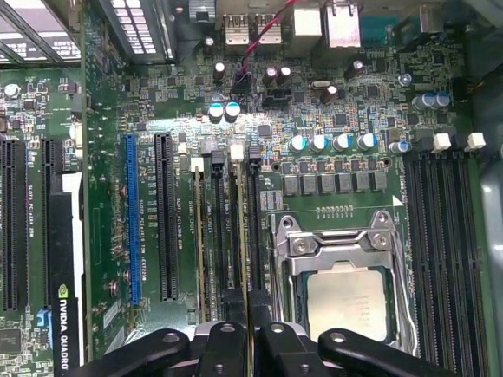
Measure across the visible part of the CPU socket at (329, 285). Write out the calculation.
Real span ≈ 7.5 cm
Endpoints: (272, 288), (405, 282)
Span in pixels = √((405 − 272)² + (288 − 282)²) = 133 px
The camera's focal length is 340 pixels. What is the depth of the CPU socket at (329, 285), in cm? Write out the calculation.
Depth = focal length × real span / span in pixels = 340 × 7.5 / 133 = 19.2 cm
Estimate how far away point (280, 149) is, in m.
0.20
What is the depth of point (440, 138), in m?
0.19
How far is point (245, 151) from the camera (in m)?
0.20
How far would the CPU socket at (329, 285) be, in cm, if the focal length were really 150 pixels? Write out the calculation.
Depth = focal length × real span / span in pixels = 150 × 7.5 / 133 = 8.5 cm
